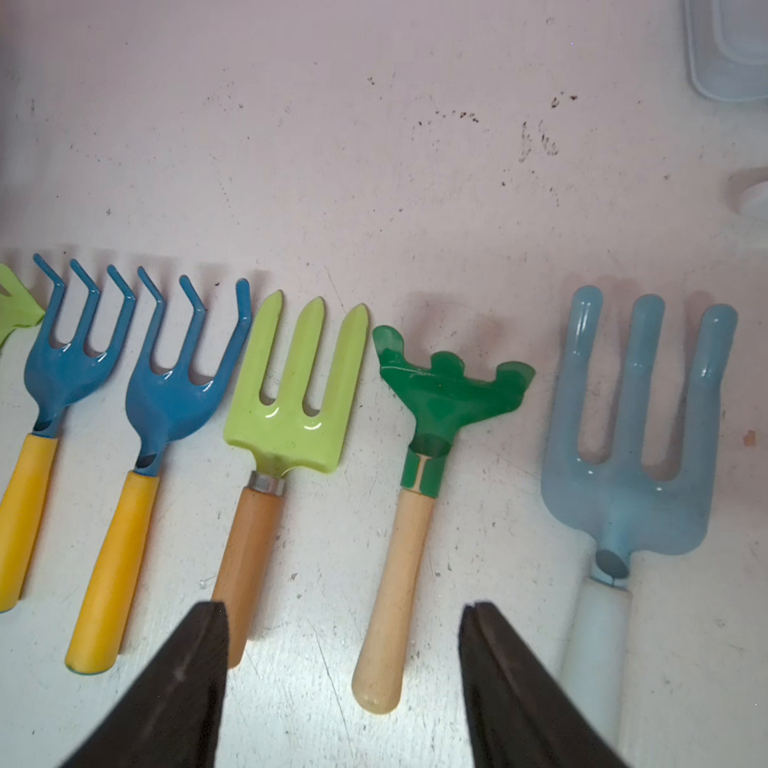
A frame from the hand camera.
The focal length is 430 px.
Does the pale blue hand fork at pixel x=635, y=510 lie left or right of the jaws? right
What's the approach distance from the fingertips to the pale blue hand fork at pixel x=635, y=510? 81mm
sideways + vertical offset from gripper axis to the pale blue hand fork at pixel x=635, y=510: 119mm right / 40mm down
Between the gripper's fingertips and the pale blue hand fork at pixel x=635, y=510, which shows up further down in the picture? the gripper's fingertips
